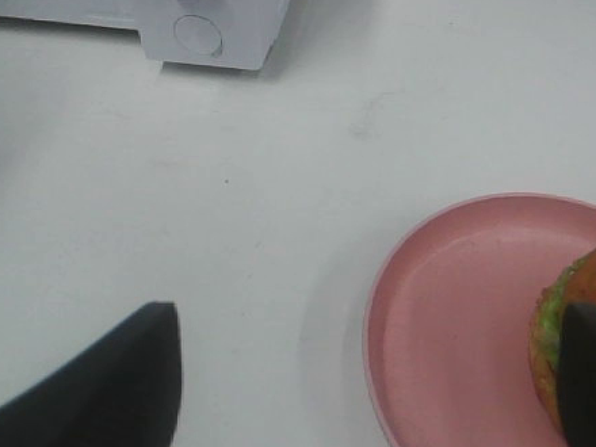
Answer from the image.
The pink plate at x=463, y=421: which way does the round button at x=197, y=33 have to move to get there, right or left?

right

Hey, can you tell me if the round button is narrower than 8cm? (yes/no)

yes

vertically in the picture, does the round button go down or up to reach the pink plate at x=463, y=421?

down

